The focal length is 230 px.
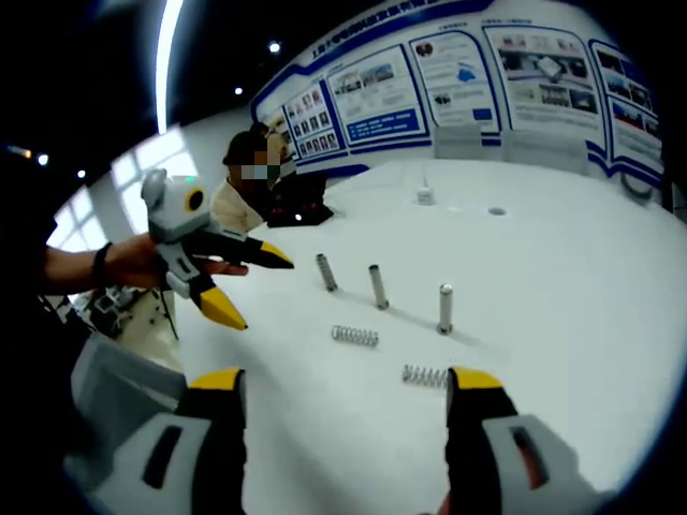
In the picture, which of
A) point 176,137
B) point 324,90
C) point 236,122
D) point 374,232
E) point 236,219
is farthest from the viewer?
point 236,122

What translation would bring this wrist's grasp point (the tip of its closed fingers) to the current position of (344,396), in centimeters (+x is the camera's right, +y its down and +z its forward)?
(-0.7, 5.8, 5.6)

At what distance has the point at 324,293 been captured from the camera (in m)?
0.323

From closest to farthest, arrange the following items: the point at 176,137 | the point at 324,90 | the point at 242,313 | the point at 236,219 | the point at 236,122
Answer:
the point at 242,313 < the point at 236,219 < the point at 324,90 < the point at 176,137 < the point at 236,122

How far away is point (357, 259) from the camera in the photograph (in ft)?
1.239

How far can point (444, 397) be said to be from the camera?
6.02 inches

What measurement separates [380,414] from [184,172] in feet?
15.058

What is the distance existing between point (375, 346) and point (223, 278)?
1.328 feet

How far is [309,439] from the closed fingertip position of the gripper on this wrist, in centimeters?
9.8

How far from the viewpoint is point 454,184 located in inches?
22.97

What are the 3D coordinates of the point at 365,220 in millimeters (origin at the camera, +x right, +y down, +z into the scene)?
(42, -105, 511)

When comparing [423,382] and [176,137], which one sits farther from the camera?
[176,137]

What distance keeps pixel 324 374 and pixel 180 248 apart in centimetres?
19.9

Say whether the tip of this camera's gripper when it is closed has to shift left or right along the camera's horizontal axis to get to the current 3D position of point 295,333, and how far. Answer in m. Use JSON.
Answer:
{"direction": "left", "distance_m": 0.069}

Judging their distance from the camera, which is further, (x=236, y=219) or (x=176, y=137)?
(x=176, y=137)

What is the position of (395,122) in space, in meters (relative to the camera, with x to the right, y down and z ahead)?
(0.515, -1.526, 2.018)

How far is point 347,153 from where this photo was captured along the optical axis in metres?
2.742

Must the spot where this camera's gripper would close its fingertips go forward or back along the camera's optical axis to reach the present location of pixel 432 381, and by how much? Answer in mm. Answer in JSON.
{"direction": "forward", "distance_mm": 43}

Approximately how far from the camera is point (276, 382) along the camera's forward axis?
8.30 inches

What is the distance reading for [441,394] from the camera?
15.6 centimetres

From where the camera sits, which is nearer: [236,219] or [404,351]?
[404,351]

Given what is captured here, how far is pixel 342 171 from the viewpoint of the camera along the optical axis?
9.820 feet

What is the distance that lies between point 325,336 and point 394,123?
8.047 feet

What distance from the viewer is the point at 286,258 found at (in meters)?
0.268

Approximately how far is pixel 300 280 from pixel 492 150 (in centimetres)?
206.4

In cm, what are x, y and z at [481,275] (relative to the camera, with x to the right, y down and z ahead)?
(17.6, 1.2, 25.8)

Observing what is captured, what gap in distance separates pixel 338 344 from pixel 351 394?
0.211 feet
